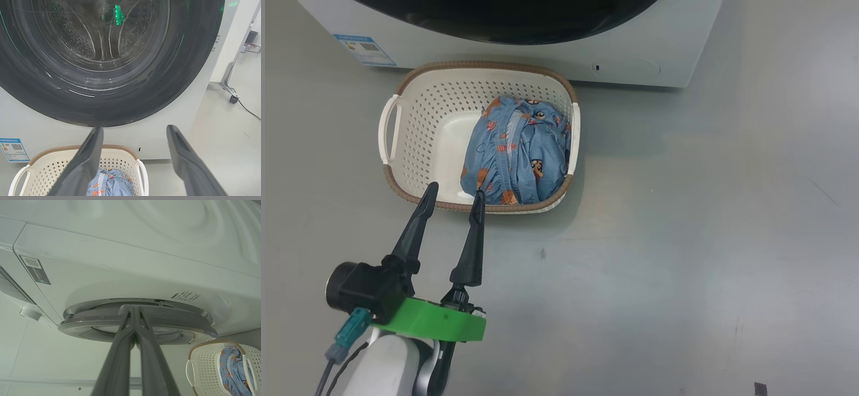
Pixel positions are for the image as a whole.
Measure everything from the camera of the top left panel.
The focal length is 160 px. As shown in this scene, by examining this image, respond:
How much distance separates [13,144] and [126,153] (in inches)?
13.20

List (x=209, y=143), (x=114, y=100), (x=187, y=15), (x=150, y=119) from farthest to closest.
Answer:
(x=209, y=143)
(x=150, y=119)
(x=114, y=100)
(x=187, y=15)

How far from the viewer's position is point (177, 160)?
0.267 ft

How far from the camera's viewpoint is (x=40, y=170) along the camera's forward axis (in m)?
0.416

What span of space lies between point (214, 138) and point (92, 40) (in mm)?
692

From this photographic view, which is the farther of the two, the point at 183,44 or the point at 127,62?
the point at 127,62

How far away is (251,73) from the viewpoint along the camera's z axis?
171.0cm

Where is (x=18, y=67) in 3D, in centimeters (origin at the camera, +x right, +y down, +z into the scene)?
(-23.3, -6.3, 34.0)

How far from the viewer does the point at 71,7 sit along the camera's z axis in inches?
14.38

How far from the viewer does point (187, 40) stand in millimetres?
339

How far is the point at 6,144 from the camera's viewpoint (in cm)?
46.5

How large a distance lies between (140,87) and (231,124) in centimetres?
73.2

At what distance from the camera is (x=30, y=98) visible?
1.196ft

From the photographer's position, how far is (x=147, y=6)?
13.75 inches

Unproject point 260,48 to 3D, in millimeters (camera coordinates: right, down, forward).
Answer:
(2141, -819, 2699)

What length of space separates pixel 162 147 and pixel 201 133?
0.333 m

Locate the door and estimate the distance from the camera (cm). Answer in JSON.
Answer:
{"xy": [18, 84], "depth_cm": 35.0}

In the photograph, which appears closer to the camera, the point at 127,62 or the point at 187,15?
the point at 187,15
